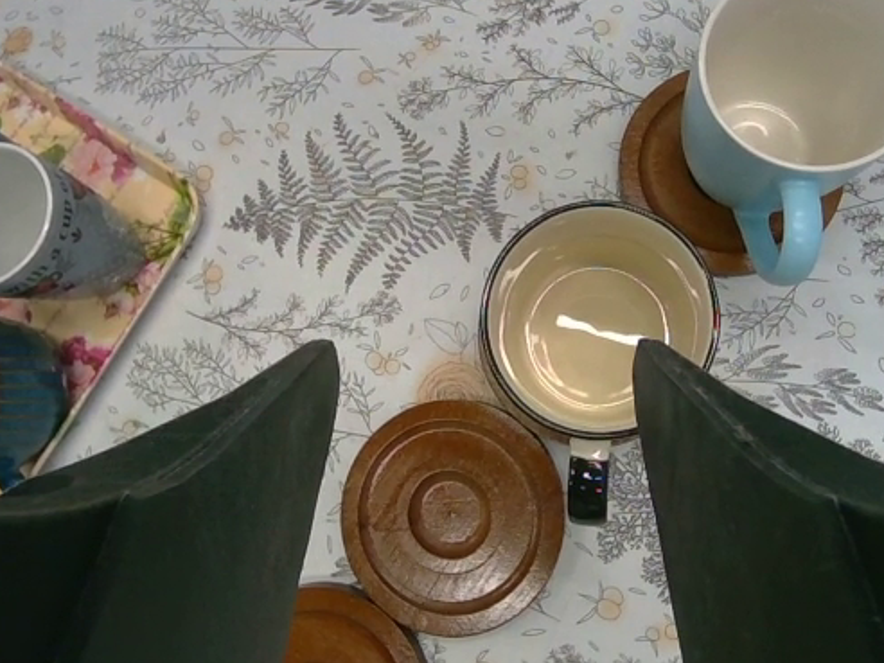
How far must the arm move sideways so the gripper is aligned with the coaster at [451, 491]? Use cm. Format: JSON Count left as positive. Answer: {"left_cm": 2}
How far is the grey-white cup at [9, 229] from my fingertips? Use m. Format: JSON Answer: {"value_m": 0.31}
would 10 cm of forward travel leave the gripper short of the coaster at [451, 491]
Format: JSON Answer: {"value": false}
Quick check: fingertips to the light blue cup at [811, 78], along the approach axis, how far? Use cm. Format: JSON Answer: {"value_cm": 18}
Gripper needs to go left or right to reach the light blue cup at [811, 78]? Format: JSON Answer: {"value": "right"}
